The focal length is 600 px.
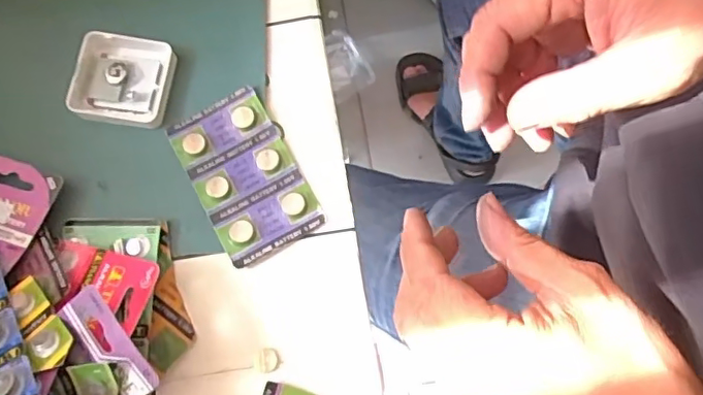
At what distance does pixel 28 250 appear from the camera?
11.03 inches

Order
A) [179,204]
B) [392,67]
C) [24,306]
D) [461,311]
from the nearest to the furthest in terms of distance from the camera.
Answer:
[461,311] < [24,306] < [179,204] < [392,67]

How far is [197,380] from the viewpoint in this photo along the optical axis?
0.912 feet

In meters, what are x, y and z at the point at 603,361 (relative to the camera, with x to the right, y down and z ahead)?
(0.088, 0.057, 0.207)

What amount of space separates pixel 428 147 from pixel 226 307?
31.57 inches

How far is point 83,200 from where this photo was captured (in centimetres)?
30.0

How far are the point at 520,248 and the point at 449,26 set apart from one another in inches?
19.04

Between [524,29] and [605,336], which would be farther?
[524,29]

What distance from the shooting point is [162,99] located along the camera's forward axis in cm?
31.1

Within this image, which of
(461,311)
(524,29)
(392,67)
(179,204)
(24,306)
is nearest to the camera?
(461,311)

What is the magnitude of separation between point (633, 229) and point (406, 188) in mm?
268

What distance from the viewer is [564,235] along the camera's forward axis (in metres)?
0.381

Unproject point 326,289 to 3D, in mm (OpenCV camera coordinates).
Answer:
(-12, 44, 288)

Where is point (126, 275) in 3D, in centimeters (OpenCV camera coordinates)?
(-10.2, 3.6, 27.1)

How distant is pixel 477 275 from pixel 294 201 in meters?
0.094

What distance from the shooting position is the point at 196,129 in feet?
0.999

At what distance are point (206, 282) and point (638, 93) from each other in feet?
0.680

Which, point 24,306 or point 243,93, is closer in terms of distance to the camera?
point 24,306

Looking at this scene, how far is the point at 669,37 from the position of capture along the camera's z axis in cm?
22.4

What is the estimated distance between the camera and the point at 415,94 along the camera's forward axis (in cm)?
103.7

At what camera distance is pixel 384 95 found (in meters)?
1.073

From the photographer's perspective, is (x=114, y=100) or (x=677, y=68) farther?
(x=114, y=100)

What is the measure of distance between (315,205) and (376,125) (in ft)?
2.554
